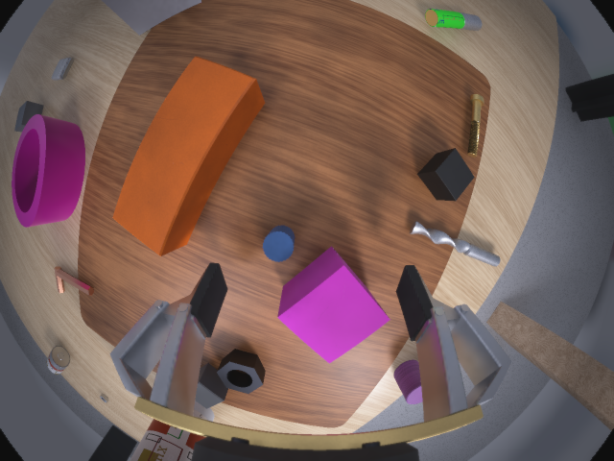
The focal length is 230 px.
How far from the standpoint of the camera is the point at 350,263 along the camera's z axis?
0.487 ft

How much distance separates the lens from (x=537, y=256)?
1060mm

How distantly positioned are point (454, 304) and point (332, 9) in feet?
0.87

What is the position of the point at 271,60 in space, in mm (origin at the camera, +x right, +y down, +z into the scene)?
(-25, -118, 126)

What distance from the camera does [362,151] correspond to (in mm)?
138

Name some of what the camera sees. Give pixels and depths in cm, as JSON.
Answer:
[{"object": "nut", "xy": [239, 377], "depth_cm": 15.3}, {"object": "cube", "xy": [330, 306], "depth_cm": 10.7}, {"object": "cylinder", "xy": [410, 381], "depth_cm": 14.1}, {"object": "cap", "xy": [279, 243], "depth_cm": 11.8}, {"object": "block", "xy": [186, 153], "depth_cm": 10.0}]

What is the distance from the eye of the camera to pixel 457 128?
5.38 inches

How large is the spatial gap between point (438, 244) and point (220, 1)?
0.27 m

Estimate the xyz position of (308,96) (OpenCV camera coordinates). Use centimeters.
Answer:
(0.1, -8.8, 13.1)

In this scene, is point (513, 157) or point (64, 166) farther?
point (513, 157)

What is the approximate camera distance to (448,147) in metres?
0.14

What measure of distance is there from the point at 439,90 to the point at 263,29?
143 mm

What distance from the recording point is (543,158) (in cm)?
14.2

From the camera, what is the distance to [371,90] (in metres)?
0.13

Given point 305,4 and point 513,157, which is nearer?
point 305,4

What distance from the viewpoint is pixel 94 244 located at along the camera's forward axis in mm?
140

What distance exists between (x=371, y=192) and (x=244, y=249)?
91 millimetres
